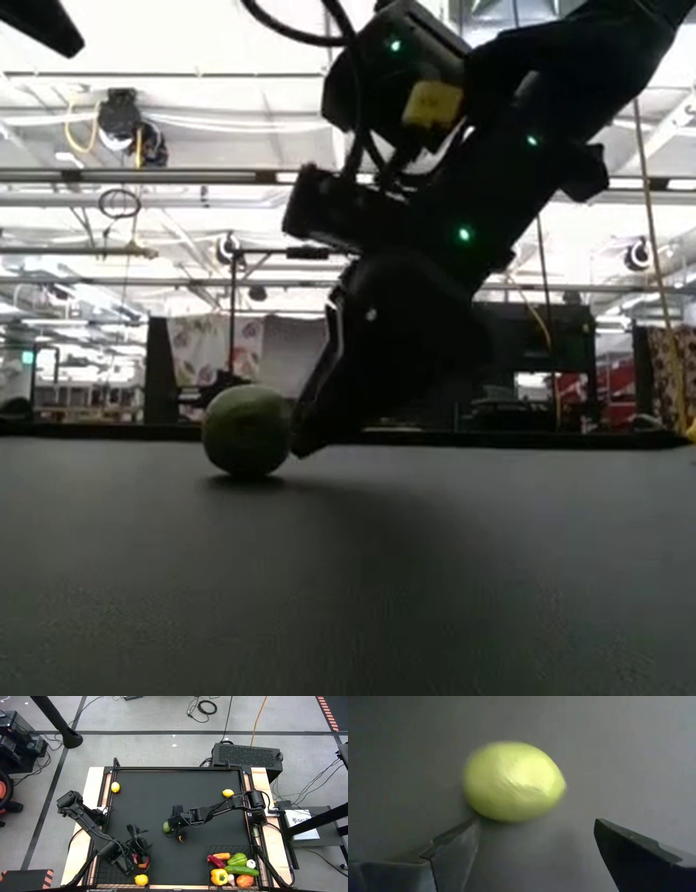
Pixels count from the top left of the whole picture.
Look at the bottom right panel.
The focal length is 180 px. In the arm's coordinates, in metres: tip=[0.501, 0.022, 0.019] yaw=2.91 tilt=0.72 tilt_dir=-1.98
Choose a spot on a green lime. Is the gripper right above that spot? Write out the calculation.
Green lime: at (513, 780)
Spot straight below the gripper: (533, 829)
Gap right in the picture ≈ -0.020 m
Gap up in the picture ≈ 0.018 m
Picture right, in the arm's axes = (cos(yaw), sin(yaw)) = (cos(2.91), sin(2.91)) = (-0.973, 0.230)
Picture up, in the arm's axes = (-sin(yaw), cos(yaw)) = (-0.230, -0.973)
Move = gap right · picture right + gap up · picture up = -0.020 · (-0.973, 0.230) + 0.018 · (-0.230, -0.973) = (0.015, -0.022) m
New position = tip + move = (0.501, 0.022) + (0.015, -0.022) = (0.516, 0.000) m
Distance to move = √(0.015² + (-0.022)²) = 0.027 m
Lined up (within 0.02 m)? 0.027 ≥ 0.02, so no
